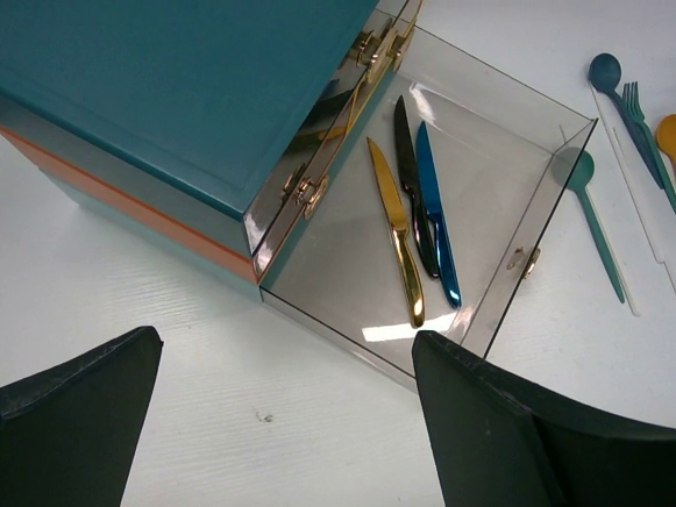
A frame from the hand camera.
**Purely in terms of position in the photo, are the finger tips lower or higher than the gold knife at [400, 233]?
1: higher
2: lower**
2

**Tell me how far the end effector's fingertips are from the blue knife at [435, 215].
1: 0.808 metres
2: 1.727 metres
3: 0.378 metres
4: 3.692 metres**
3

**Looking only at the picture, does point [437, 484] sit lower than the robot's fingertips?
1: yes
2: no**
1

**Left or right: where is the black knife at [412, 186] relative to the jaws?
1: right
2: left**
1

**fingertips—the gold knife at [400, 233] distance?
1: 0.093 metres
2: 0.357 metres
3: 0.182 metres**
2

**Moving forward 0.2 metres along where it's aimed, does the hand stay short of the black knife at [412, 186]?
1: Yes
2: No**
1

